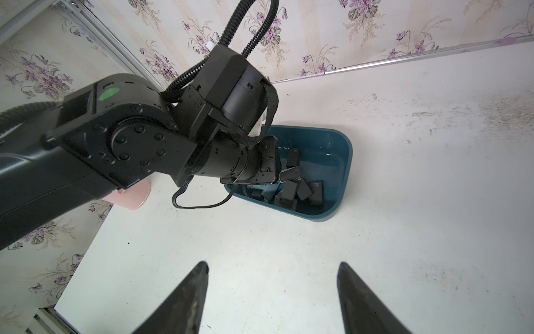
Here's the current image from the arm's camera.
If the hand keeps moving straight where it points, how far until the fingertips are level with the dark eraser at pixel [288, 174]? 0.26 metres
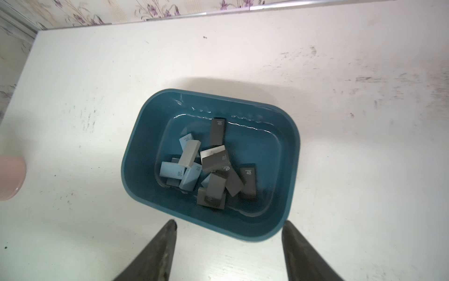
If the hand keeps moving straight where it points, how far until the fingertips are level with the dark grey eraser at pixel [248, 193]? 0.12 metres
